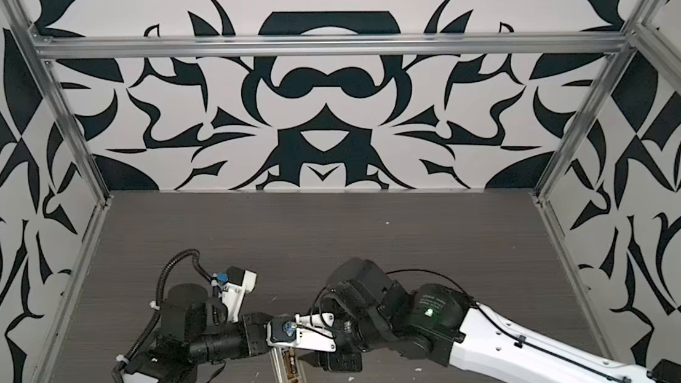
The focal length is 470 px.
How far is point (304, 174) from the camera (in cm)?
122.4
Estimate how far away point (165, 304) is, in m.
0.639
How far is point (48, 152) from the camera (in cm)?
103.8
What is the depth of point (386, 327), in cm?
54.9
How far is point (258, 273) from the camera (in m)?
0.772
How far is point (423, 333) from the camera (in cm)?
50.8
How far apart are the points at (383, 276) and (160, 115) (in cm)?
76.2
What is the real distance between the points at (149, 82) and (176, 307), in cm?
60.7
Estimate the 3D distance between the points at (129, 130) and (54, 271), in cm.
37.3
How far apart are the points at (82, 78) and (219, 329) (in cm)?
66.6
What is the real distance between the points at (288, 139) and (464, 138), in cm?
43.2
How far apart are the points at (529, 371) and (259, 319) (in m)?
0.401
